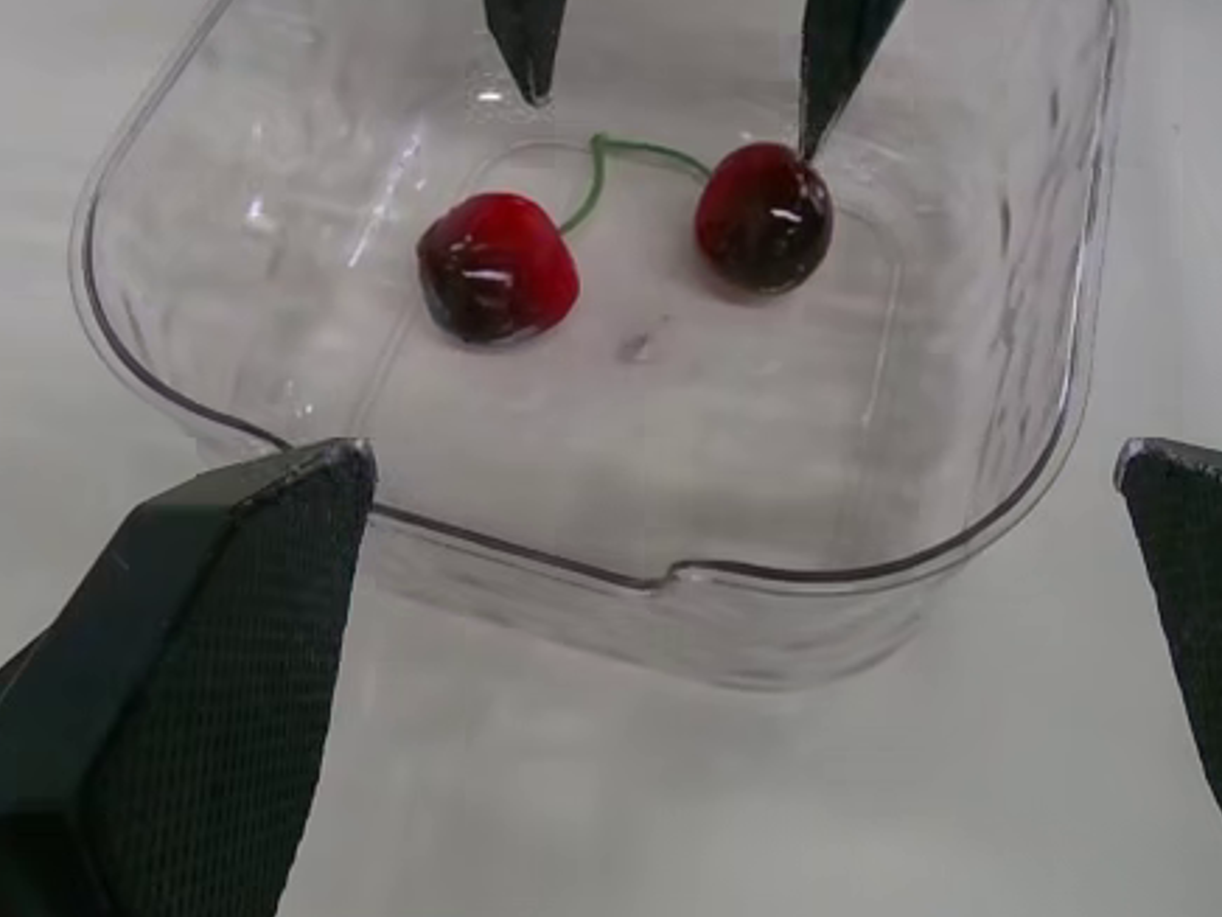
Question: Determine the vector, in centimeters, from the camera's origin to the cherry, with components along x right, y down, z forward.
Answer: [-3.3, -2.6, 23.6]

